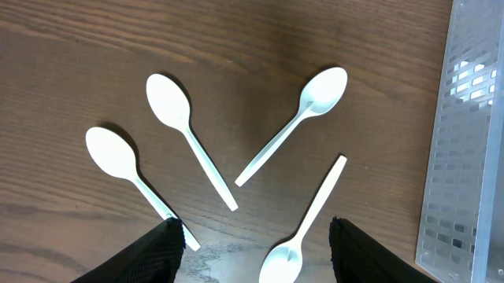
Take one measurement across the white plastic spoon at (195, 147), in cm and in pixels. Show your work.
True span ≈ 16.9 cm
Endpoints: (151, 74), (233, 210)
Span in the image = sqrt((233 - 151)^2 + (210 - 74)^2) = 159 px
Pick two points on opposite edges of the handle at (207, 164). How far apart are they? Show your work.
True span ≈ 10.0 cm
Endpoints: (186, 129), (234, 209)
Span in the image = sqrt((234 - 186)^2 + (209 - 129)^2) = 93 px
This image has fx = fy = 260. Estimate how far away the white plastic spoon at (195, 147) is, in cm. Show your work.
Distance from the camera = focal length * true span / span in the image = 260 * 16.9 / 159 = 27.6 cm
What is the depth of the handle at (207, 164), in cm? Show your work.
Distance from the camera = focal length * true span / span in the image = 260 * 10.0 / 93 = 28.0 cm
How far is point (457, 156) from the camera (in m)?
0.244
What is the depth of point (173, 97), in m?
0.274
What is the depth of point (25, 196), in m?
0.273
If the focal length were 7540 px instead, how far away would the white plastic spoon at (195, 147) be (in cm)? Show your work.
Distance from the camera = focal length * true span / span in the image = 7540 * 16.9 / 159 = 801.4 cm
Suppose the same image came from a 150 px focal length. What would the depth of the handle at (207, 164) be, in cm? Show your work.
Distance from the camera = focal length * true span / span in the image = 150 * 10.0 / 93 = 16.1 cm
